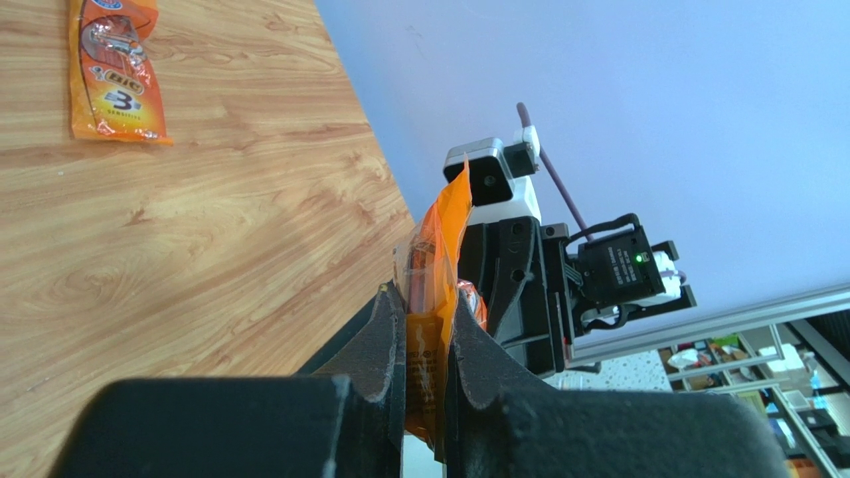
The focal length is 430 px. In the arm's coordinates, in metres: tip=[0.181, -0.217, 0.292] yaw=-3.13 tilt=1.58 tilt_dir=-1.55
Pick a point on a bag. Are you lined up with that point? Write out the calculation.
Bag: at (436, 249)
Spot straight below the gripper: (39, 432)
Gap right in the picture ≈ -0.021 m (as if seen from straight overhead; perspective puts the point's pixel right of the landing spot)
Gap up in the picture ≈ 0.000 m
Picture right, in the arm's axes = (cos(yaw), sin(yaw)) = (cos(-3.13), sin(-3.13)) = (-1.000, -0.012)
Picture up, in the arm's axes = (-sin(yaw), cos(yaw)) = (0.012, -1.000)
Move = gap right * picture right + gap up * picture up = -0.021 * (-1.000, -0.012) + 0.000 * (0.012, -1.000) = (0.021, 0.000) m
Target = tip + move = (0.181, -0.217) + (0.021, 0.000) = (0.202, -0.217) m
Distance to move = sqrt(0.021^2 + 0.000^2) = 0.021 m
Lined up (within 0.02 m)? 0.021 >= 0.02, so no
